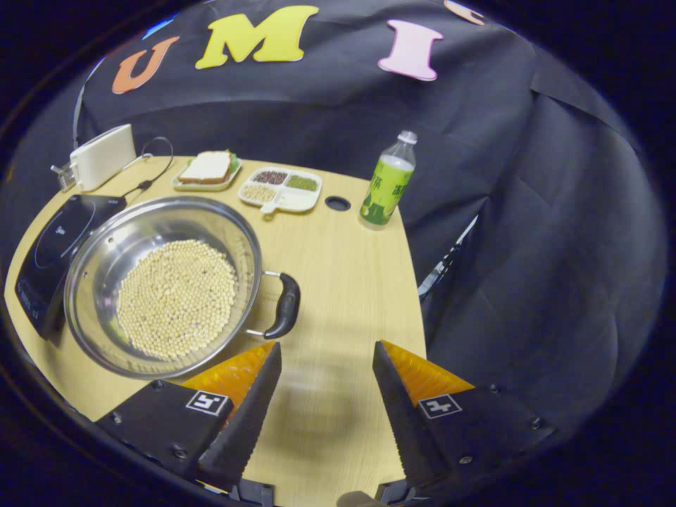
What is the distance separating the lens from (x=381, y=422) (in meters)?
0.189

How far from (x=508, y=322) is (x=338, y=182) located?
2.213 ft

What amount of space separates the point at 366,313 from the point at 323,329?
6.7 centimetres

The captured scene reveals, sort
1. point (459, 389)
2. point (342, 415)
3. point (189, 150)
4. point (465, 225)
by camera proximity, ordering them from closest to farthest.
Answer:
1. point (459, 389)
2. point (342, 415)
3. point (189, 150)
4. point (465, 225)

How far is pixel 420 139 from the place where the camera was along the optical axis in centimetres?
58.4

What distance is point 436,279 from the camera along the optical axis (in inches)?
41.77

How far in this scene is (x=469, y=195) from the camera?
2.225 ft

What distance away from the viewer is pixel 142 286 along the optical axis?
0.739ft

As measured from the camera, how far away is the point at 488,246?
64.1 centimetres

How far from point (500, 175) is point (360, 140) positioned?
1.611 feet

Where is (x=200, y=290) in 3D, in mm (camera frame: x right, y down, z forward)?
(-177, 53, 251)

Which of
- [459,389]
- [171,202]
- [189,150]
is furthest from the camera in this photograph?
[189,150]

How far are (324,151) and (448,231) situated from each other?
0.582 m

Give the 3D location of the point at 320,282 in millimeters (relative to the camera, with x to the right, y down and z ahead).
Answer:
(-24, 47, 322)

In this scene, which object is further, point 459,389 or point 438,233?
point 438,233

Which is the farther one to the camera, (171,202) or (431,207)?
(431,207)

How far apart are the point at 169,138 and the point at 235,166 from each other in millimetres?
372

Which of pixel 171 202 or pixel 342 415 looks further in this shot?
pixel 171 202

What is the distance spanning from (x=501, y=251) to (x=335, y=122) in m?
0.671

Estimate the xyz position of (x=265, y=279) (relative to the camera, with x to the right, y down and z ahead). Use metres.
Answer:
(-0.101, 0.042, 0.304)

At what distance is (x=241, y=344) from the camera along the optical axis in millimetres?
227

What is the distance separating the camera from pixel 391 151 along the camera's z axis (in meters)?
0.329

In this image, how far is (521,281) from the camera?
490 millimetres
